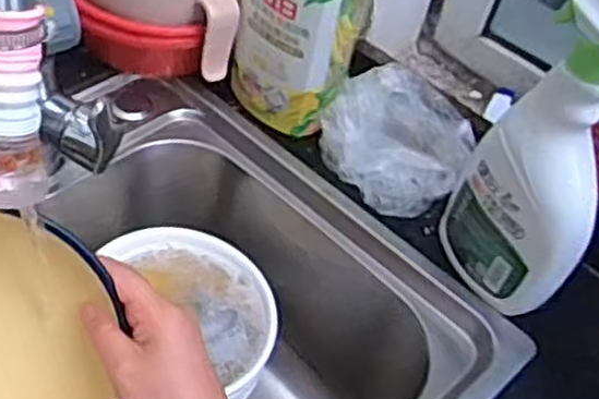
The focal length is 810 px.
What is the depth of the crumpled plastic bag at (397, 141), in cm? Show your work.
Edge pixels: (340, 91), (451, 193)
Actual size ≈ 12.4 cm
Size in pixels = √((451 - 340)² + (193 - 91)²) = 151 px
Depth = focal length · actual size / size in pixels = 810 · 12.4 / 151 = 66.5 cm
